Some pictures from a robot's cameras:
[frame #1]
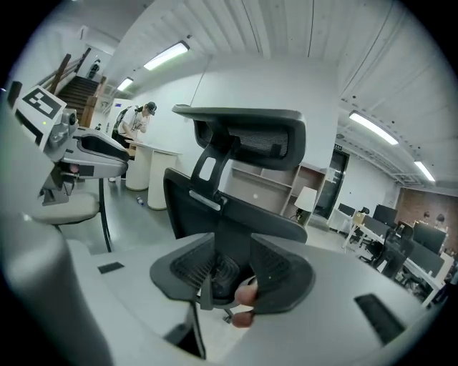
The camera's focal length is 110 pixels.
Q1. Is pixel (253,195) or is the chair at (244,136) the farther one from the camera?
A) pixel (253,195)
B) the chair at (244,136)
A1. A

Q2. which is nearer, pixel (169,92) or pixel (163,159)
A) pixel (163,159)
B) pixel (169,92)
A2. A

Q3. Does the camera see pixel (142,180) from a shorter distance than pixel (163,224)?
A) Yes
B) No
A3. B

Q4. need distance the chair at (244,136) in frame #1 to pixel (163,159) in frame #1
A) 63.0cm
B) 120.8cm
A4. B

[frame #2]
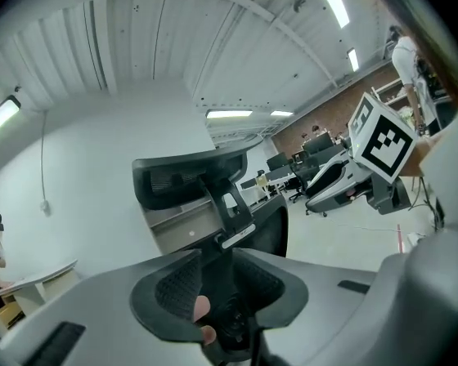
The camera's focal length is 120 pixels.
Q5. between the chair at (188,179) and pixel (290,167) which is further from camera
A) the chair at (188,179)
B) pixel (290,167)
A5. B

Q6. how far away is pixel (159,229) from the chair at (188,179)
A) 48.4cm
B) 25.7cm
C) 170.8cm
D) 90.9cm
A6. D

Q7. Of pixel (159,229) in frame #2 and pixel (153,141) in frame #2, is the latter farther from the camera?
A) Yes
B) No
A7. A

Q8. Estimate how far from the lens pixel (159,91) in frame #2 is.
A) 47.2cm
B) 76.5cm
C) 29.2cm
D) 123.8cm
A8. D

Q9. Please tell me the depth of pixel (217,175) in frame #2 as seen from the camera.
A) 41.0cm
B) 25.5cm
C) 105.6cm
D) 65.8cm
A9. B

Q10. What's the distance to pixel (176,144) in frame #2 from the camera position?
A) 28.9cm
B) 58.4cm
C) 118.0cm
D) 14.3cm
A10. C

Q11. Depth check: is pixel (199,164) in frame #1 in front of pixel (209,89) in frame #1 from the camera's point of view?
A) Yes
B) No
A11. A

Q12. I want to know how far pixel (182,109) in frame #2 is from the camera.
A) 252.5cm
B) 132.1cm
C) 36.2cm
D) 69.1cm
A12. B

